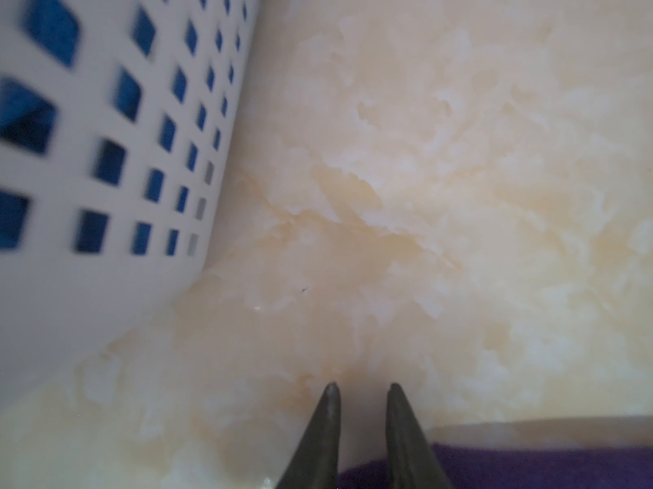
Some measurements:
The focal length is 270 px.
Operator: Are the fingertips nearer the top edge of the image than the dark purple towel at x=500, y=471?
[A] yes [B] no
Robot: A
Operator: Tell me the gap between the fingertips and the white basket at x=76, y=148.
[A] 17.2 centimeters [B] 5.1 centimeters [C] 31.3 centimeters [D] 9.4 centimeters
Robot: D
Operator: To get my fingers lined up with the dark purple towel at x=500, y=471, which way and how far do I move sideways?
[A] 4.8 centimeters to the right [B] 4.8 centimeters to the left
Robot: A
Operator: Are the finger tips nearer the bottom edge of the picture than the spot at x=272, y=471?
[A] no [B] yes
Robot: A
